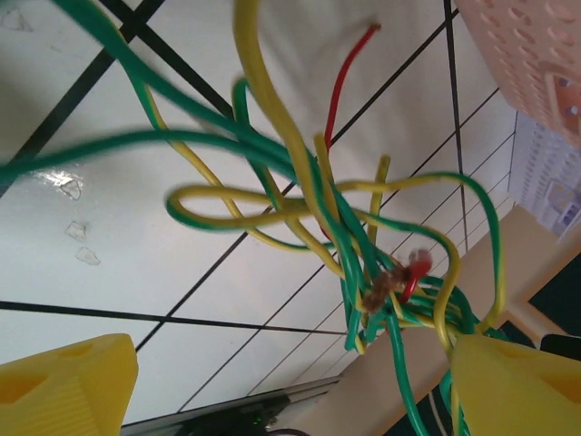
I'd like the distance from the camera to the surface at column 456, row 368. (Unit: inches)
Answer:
3.6 inches
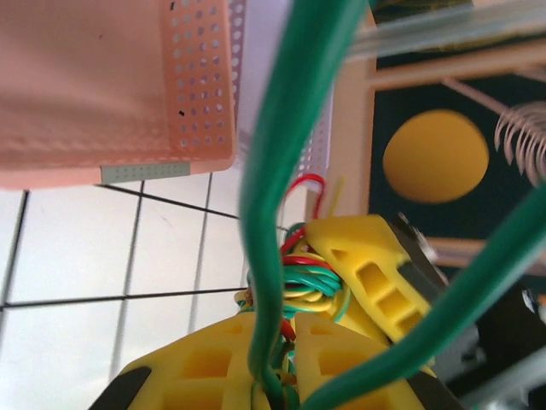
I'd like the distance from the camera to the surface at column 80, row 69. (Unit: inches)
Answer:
10.8 inches
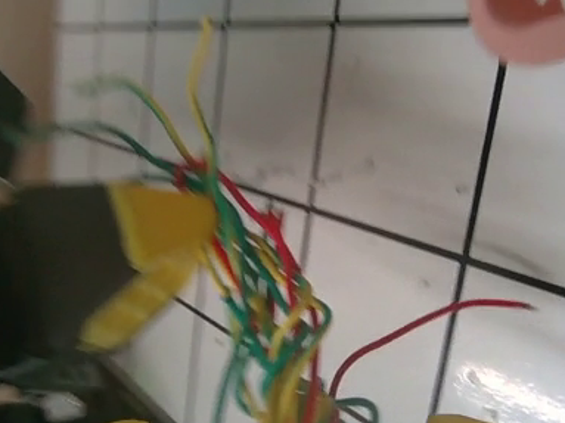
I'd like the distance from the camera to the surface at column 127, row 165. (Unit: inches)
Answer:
19.5 inches
